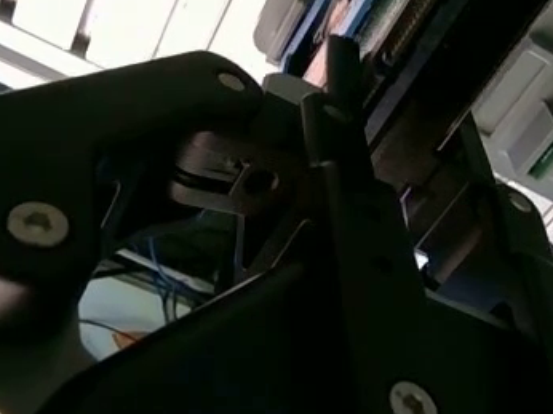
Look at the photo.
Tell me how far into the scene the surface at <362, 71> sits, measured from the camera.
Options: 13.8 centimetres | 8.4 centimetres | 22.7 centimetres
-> 13.8 centimetres
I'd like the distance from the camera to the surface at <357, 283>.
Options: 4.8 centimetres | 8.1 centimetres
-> 8.1 centimetres
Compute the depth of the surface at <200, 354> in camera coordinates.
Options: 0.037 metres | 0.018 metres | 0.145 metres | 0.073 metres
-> 0.073 metres
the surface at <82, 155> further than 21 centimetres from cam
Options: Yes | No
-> No
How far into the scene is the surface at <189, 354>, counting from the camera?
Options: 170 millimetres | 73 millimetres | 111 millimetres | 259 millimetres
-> 73 millimetres
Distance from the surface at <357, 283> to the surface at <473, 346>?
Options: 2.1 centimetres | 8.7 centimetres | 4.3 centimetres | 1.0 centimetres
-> 2.1 centimetres
